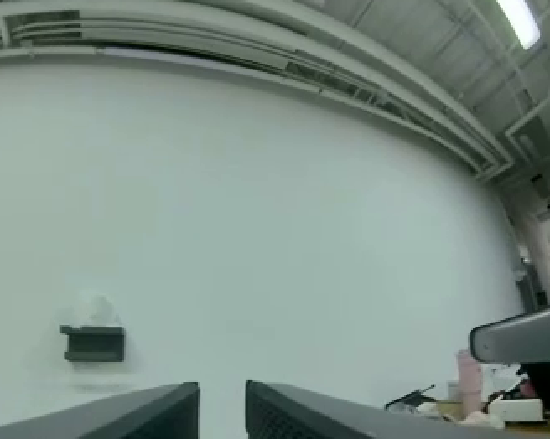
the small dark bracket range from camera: 0.55 m
